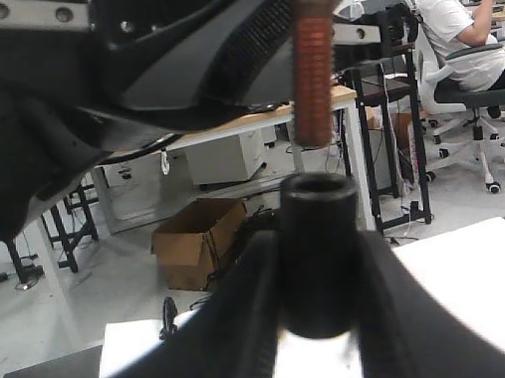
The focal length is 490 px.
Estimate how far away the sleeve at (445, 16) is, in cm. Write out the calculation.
True size: about 18.0 cm
Edge pixels: (435, 3), (459, 34)
Size in the image = sqrt((459 - 435)^2 + (34 - 3)^2) = 39 px
Depth = focal length * true size / size in the image = 490 * 18.0 / 39 = 226.2 cm
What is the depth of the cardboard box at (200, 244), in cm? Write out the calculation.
True size: about 30.7 cm
Edge pixels: (152, 244), (232, 244)
Size in the image = 232 - 152 = 80 px
Depth = focal length * true size / size in the image = 490 * 30.7 / 80 = 188.0 cm
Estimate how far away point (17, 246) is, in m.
2.340
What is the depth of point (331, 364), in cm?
53.8
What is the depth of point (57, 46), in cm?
14.0
